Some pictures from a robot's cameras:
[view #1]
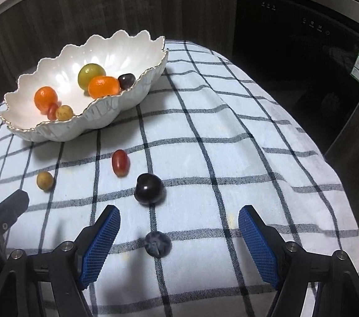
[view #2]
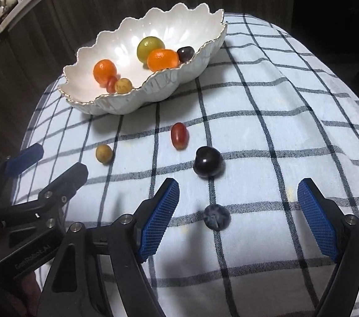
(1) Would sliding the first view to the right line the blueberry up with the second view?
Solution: yes
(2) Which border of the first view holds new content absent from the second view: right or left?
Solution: right
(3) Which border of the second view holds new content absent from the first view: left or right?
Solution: left
